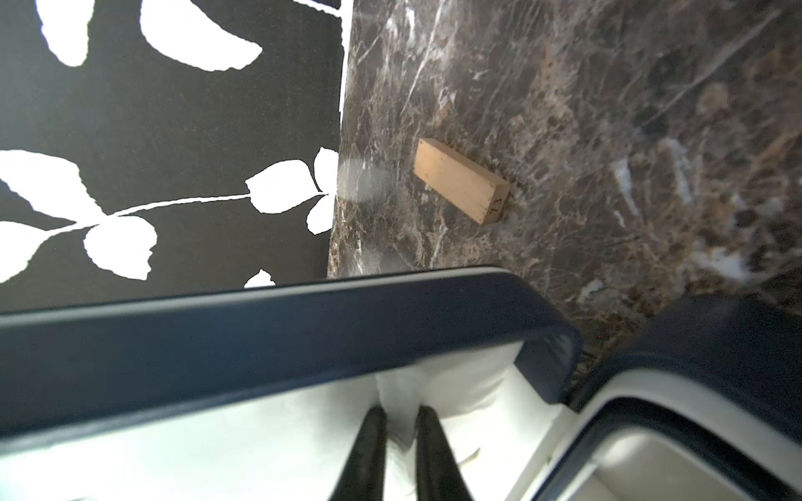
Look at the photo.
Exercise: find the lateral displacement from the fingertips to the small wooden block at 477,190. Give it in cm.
That's 4.6 centimetres right.

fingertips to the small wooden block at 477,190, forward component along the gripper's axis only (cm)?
That'd be 10.2 centimetres.

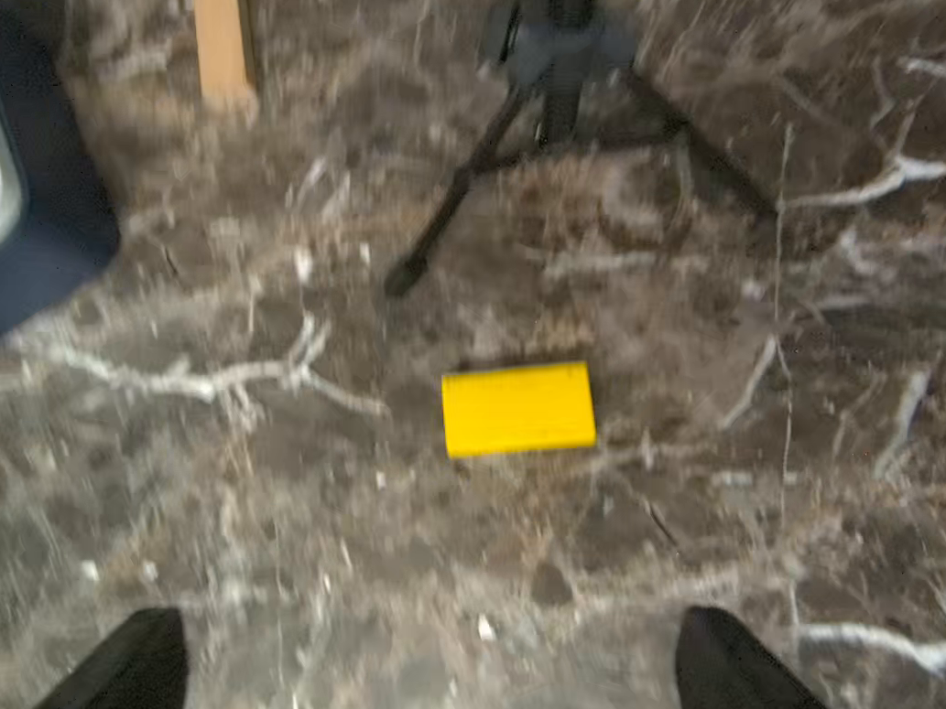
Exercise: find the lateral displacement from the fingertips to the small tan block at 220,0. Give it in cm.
That's 10.8 centimetres left.

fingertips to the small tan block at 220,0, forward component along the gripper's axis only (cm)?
That'd be 28.3 centimetres.

